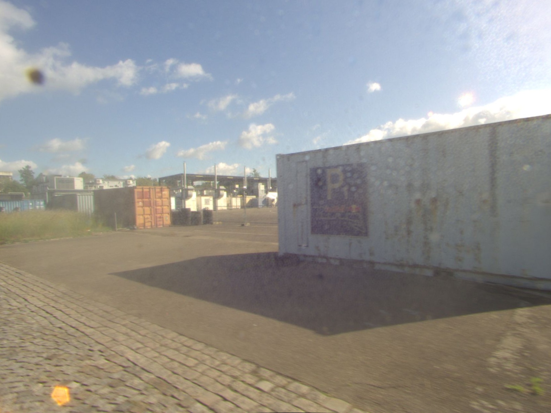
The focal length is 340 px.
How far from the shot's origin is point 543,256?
4927 millimetres

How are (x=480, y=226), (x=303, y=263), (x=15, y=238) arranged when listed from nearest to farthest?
1. (x=480, y=226)
2. (x=303, y=263)
3. (x=15, y=238)

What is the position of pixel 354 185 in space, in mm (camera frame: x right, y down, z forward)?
(1684, -425, 7076)

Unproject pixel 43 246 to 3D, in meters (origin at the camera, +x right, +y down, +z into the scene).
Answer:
(-8.88, 1.48, 13.41)

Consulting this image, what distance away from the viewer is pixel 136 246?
39.4ft

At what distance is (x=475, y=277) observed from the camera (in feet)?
18.2

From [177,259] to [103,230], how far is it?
497 inches

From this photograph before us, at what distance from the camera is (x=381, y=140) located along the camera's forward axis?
6678 millimetres

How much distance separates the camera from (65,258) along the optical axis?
1016 centimetres

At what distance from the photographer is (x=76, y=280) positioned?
7.19 meters

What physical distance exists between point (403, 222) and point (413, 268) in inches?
33.4

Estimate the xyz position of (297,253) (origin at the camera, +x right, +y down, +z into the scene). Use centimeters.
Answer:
(56, 111, 827)

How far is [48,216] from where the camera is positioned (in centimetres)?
1827

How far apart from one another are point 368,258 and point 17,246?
13.8 m

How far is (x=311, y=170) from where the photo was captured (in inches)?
309

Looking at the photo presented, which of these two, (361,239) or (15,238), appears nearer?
(361,239)

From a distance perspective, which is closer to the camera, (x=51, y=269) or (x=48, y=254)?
(x=51, y=269)

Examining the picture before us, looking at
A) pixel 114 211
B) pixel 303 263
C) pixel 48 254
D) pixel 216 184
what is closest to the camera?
pixel 303 263

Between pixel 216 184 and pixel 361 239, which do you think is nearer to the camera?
pixel 361 239

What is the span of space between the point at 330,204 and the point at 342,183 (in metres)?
0.56

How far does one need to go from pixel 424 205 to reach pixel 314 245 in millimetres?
2734

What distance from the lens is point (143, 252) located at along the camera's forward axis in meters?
10.8

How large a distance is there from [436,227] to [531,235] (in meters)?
1.41
